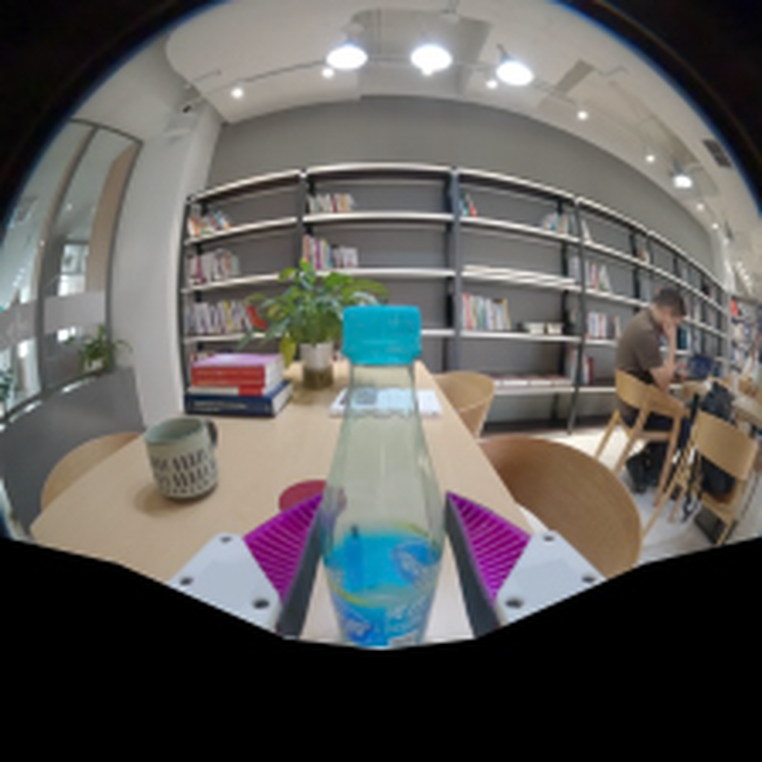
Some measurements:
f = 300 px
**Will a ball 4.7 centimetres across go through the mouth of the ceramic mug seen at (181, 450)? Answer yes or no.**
Yes.

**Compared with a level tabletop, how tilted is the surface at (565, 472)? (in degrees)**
74°.

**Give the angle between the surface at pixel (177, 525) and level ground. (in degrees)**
0°.

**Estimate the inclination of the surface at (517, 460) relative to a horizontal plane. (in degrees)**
76°.

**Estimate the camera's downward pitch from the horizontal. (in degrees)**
14°.

